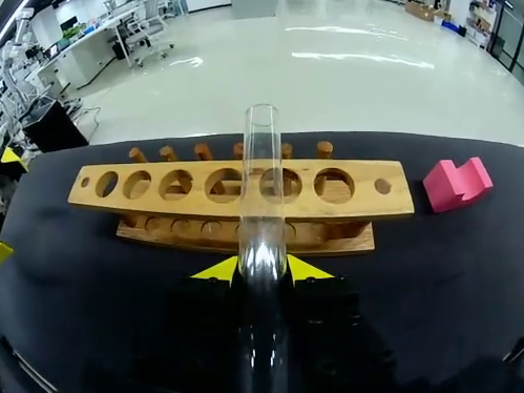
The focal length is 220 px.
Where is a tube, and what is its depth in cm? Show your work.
Location: (263, 250)
Edge pixels: (239, 269), (285, 269)
Span in pixels = 285 - 239 = 46 px
Actual span: about 2.0 cm
Distance = focal length * actual span / span in pixels = 220 * 2.0 / 46 = 9.6 cm
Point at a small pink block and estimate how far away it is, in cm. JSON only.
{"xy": [454, 187], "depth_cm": 15.4}
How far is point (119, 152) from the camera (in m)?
0.257
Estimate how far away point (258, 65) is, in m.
1.929
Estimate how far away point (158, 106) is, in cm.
166.7
